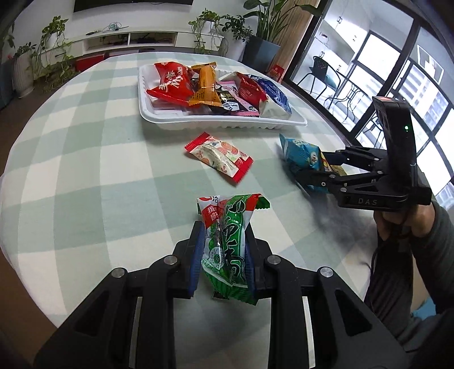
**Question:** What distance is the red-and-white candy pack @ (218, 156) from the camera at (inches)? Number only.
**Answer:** 7.2

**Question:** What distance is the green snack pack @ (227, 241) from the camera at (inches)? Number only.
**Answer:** 3.9

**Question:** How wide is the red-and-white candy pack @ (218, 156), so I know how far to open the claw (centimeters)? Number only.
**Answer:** 3.4

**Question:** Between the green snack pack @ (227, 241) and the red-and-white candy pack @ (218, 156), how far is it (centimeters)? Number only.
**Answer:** 10.5

